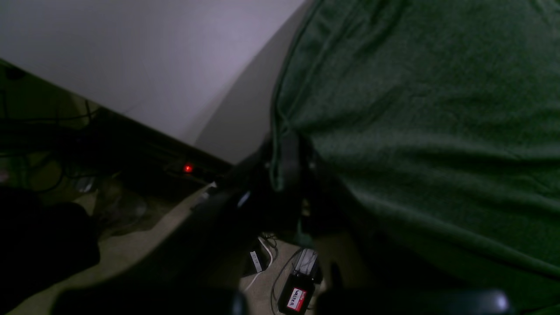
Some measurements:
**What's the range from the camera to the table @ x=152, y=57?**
6.3 in.

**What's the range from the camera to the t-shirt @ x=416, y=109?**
6.3 in.

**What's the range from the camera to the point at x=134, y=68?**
6.2 in.

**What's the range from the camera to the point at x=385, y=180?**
6.1 in.

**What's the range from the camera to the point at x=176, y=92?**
6.3 in.

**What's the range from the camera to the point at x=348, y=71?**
6.0 in.

